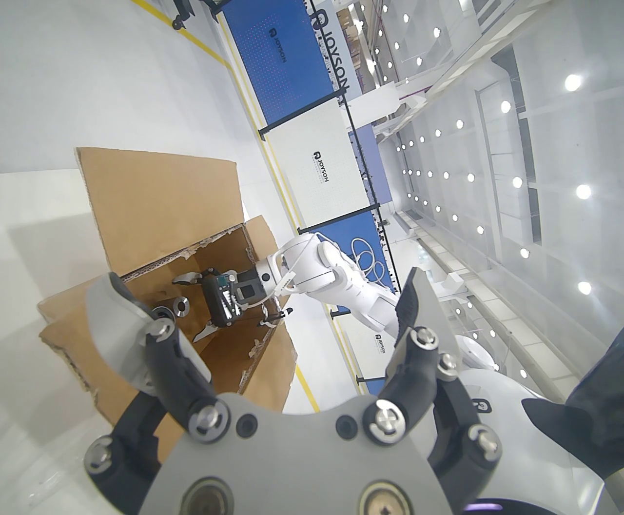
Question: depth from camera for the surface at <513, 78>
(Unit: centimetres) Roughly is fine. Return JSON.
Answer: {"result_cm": 397}

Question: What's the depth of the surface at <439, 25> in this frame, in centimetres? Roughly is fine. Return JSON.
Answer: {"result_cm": 444}

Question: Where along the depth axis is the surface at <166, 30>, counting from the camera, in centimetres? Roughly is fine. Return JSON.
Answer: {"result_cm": 167}

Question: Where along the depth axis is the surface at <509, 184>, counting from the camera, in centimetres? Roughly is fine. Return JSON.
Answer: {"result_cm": 478}

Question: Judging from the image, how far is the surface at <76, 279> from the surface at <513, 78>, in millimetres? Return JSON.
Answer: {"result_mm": 6695}

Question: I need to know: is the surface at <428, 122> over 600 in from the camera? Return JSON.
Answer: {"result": false}

